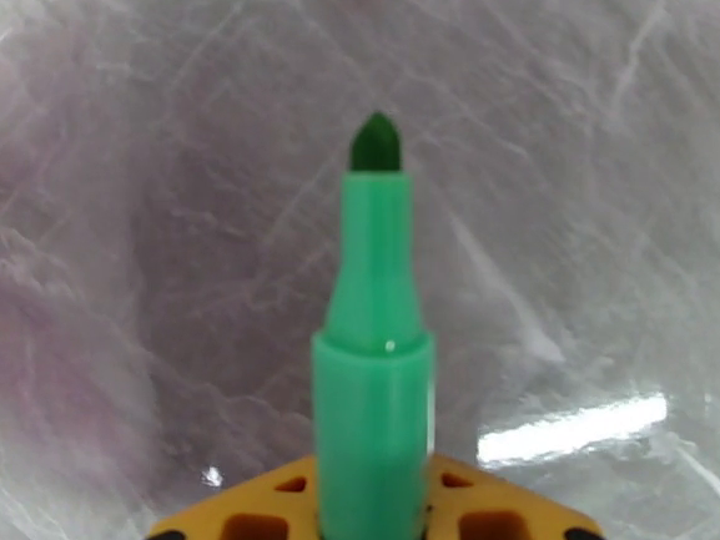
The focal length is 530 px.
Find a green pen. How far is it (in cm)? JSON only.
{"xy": [373, 348], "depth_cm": 5.5}
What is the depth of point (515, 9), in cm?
11.9
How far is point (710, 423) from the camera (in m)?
0.120
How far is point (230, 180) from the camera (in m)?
0.117
